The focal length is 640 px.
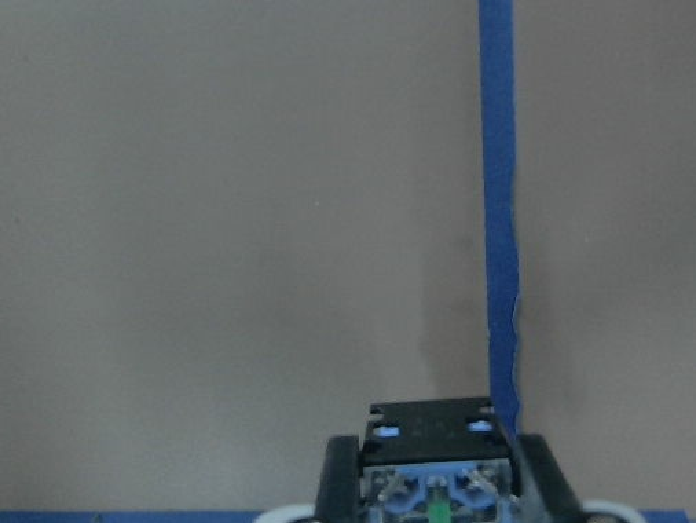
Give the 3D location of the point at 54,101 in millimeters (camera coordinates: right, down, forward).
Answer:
(-91, -50, 202)

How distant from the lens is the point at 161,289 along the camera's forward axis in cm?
20.5

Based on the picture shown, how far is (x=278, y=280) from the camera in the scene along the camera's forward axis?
19.8cm

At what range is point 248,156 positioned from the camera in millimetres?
194

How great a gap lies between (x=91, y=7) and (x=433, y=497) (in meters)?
0.169

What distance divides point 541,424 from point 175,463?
0.118 m

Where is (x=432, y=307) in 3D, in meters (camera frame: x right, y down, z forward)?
(0.026, 0.014, 0.192)

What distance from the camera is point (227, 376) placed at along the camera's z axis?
0.206 metres

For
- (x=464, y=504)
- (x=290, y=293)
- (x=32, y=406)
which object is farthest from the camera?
(x=32, y=406)

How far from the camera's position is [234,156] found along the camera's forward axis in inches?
7.67

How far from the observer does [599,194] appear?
17.9 cm

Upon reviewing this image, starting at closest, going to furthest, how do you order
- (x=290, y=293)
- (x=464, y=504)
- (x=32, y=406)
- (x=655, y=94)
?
(x=464, y=504) < (x=655, y=94) < (x=290, y=293) < (x=32, y=406)

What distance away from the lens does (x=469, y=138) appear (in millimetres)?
182

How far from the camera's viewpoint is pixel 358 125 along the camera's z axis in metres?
0.187

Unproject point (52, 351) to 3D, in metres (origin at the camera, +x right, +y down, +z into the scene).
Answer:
(-0.096, 0.029, 0.215)

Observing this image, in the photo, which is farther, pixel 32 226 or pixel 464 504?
pixel 32 226

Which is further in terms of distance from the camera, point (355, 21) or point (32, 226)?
point (32, 226)

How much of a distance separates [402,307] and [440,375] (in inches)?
0.94

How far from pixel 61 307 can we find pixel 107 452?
0.050m

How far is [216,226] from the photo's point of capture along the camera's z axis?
199mm

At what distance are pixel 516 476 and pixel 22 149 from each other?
17.5 centimetres

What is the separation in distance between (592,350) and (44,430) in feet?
0.585

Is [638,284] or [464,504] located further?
[638,284]
